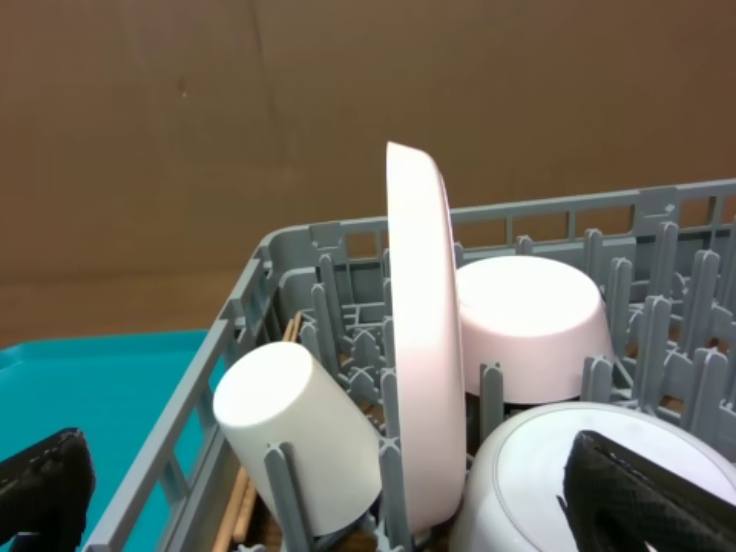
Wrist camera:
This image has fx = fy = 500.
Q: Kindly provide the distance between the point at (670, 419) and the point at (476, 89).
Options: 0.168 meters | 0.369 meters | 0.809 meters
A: 0.369 meters
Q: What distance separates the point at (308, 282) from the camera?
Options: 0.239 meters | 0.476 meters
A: 0.476 meters
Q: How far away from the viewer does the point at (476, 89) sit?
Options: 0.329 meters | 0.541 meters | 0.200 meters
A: 0.541 meters
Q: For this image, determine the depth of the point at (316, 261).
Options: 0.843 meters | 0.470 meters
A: 0.470 meters
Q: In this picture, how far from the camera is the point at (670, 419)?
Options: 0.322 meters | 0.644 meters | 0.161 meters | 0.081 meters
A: 0.322 meters
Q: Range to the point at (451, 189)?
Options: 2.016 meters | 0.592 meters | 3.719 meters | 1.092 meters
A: 0.592 meters
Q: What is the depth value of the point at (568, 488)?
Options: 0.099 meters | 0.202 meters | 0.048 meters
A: 0.099 meters
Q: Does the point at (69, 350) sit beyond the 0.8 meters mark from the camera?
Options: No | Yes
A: No
